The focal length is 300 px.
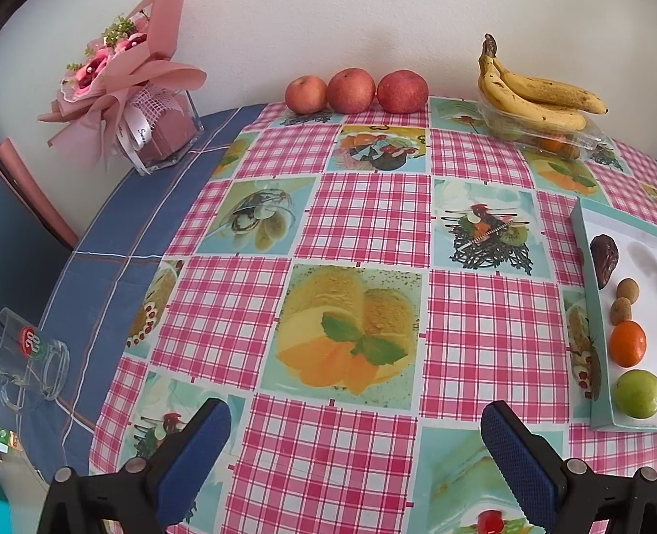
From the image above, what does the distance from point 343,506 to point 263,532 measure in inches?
2.46

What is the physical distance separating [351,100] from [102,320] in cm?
44.9

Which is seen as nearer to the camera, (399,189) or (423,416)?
(423,416)

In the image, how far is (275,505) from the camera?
155 mm

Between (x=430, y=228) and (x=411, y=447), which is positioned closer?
(x=411, y=447)

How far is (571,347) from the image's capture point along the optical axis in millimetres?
180

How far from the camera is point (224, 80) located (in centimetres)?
50.5

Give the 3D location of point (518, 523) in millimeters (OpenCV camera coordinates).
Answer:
(125, 166, 114)

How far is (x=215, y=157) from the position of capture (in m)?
0.430

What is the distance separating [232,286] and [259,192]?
0.423 feet

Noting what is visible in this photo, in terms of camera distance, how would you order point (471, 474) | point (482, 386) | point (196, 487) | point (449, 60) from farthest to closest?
point (449, 60) → point (482, 386) → point (471, 474) → point (196, 487)

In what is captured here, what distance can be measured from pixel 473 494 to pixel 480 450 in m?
0.032

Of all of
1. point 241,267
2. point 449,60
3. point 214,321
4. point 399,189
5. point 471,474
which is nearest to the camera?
point 471,474

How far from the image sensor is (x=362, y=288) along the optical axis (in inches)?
9.72

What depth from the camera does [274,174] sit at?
36.1 centimetres

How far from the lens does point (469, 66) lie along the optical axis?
0.384 m

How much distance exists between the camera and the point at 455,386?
186 mm

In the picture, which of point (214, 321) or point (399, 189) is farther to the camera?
point (399, 189)

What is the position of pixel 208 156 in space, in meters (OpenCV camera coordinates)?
(-0.195, -0.183, 0.440)

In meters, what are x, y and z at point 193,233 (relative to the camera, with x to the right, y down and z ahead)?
(-0.160, -0.044, 0.334)

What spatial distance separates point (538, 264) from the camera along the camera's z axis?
22.9cm

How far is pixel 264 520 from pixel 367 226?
0.264 m

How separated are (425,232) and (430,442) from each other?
0.183m
